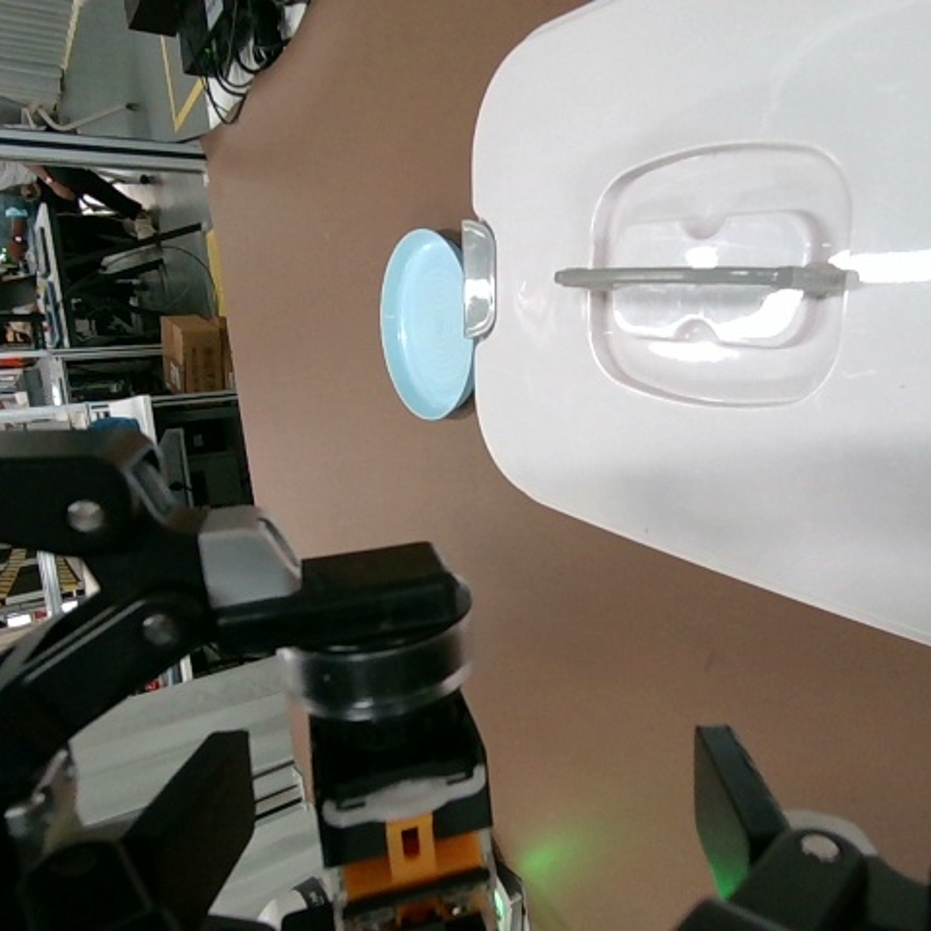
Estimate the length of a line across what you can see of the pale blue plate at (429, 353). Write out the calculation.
Real size: about 18.7 cm
Edges: (412, 232), (437, 417)
Apparent size = sqrt((437 - 412)^2 + (417 - 232)^2) = 187 px
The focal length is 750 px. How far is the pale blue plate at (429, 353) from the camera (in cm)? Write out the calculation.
Distance from the camera = focal length * real size / apparent size = 750 * 18.7 / 187 = 75.0 cm
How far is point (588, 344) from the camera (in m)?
0.358
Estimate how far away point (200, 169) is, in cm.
135.0
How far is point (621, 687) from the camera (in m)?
0.612
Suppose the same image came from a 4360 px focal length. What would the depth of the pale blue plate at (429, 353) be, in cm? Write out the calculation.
Distance from the camera = focal length * real size / apparent size = 4360 * 18.7 / 187 = 436.0 cm
